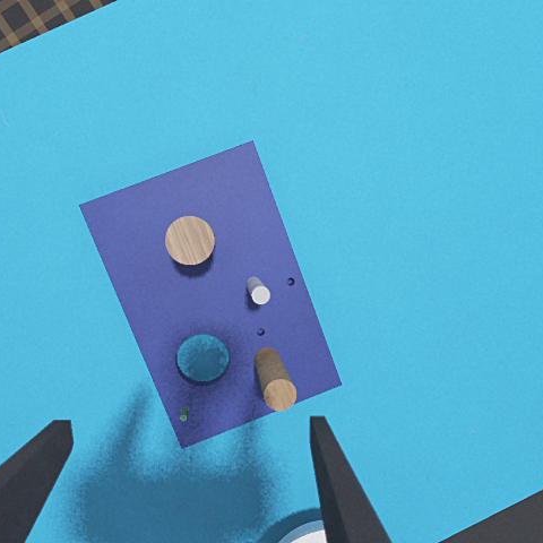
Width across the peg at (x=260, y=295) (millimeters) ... 10
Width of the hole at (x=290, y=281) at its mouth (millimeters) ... 6
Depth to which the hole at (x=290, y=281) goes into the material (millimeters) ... 8
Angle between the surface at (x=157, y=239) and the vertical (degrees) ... 90
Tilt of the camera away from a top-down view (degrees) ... 9
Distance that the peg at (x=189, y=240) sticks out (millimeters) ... 47
